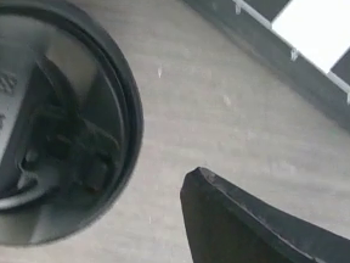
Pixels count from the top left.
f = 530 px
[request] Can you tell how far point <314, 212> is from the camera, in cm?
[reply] The depth is 32.4 centimetres.
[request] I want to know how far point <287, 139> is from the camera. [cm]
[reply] I'd say 31.1 centimetres.
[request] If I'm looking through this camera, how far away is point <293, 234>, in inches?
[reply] Estimated at 4.0 inches.
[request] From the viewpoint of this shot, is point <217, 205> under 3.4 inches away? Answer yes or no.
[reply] no
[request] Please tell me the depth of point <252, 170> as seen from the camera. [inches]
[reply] The camera is 12.3 inches from point <252, 170>.
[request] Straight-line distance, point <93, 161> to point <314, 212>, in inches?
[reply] Best guess: 7.2 inches.
